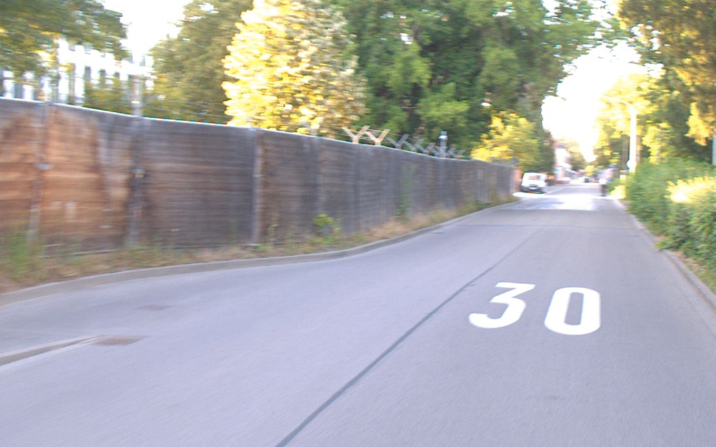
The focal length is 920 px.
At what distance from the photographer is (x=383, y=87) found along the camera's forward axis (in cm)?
4605

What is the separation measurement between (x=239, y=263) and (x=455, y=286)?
15.5 ft

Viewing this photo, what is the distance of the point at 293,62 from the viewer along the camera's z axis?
2638 cm

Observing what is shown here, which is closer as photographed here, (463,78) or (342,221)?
(342,221)

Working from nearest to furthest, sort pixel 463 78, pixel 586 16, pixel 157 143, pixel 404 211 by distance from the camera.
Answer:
1. pixel 157 143
2. pixel 404 211
3. pixel 463 78
4. pixel 586 16

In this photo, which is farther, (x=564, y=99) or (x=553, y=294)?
(x=564, y=99)

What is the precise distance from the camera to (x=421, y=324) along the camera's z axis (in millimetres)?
9338

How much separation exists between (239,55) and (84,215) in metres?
12.7

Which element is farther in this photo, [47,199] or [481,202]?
[481,202]

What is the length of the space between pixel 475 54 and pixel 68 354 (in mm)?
35305

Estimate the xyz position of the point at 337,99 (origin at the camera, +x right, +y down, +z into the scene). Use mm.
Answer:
(-544, -3139, 24299)

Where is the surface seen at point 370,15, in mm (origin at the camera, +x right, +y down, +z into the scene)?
(586, -9279, 42444)

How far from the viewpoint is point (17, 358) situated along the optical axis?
8.02 metres

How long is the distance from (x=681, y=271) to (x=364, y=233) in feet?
26.0

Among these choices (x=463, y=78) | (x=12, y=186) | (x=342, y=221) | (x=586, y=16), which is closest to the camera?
(x=12, y=186)

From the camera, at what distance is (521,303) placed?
11.2 metres

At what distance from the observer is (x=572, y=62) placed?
4056cm

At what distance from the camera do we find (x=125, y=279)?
45.4 ft

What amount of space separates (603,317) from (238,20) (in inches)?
820

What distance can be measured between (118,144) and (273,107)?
1118 cm

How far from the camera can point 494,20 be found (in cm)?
3970

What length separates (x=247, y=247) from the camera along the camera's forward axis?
1672cm

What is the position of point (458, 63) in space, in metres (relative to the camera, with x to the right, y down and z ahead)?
(4.55, -6.91, 41.09)
